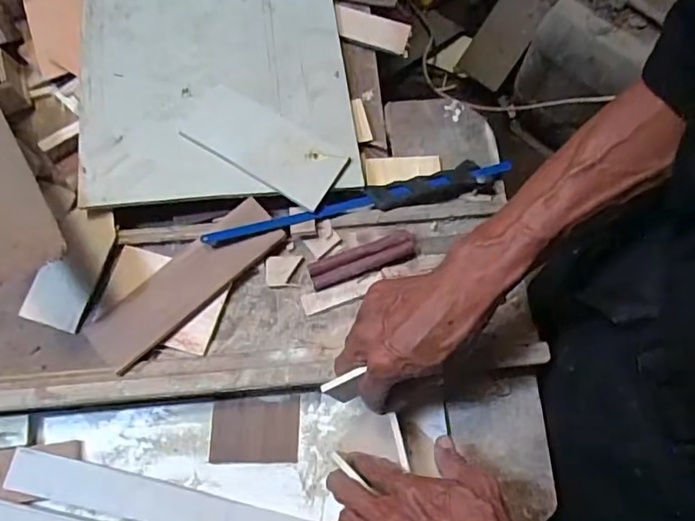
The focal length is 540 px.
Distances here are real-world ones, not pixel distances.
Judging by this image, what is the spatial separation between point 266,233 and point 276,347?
102 mm

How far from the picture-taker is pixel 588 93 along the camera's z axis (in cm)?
103.7

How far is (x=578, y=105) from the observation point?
1.067m

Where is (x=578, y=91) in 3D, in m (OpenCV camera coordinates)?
(0.454, -0.333, 1.052)

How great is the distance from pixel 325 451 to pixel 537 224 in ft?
0.851

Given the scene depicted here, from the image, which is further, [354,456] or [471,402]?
[471,402]

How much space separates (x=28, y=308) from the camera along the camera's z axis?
1.591 feet

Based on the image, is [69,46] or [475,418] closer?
[475,418]

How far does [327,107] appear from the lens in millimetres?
538

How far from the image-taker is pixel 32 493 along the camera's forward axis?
448mm

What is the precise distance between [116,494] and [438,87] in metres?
1.190

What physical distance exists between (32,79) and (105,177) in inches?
6.50

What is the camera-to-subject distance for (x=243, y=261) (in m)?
0.491

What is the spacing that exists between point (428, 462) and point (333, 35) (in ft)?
1.428

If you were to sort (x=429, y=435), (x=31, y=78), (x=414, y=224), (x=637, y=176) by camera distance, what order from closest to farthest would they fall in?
(x=637, y=176), (x=429, y=435), (x=414, y=224), (x=31, y=78)

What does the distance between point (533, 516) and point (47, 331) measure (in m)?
0.453

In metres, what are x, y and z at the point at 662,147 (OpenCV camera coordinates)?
(0.200, -0.071, 0.337)

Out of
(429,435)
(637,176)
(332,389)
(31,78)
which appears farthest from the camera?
(31,78)

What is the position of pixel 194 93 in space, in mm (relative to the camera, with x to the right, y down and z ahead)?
(-149, -162, 529)

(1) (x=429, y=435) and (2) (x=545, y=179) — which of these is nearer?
(2) (x=545, y=179)

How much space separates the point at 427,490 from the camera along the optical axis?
36.8 centimetres

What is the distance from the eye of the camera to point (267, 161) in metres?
0.506

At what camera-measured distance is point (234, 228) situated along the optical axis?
49.3 cm
